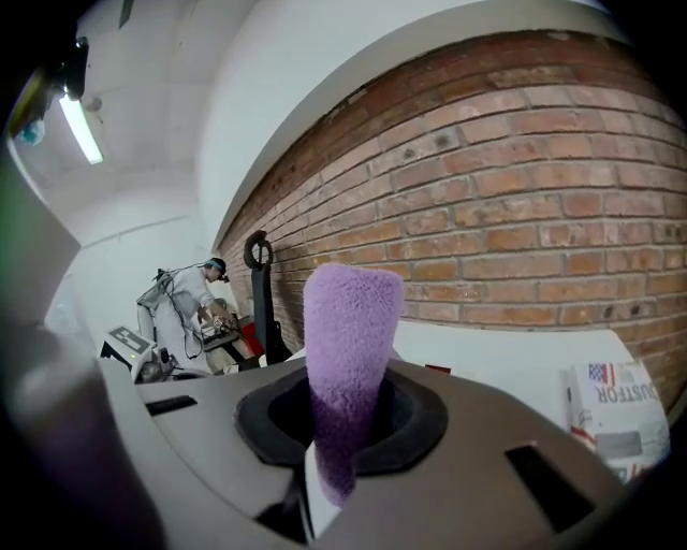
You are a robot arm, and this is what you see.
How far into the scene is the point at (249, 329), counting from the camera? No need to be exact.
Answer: Roughly 51 inches.
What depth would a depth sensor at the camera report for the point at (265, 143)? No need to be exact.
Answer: Roughly 18 inches.
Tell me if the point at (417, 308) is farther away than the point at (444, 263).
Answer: Yes.
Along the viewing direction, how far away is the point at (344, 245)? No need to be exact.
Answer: Roughly 22 inches.
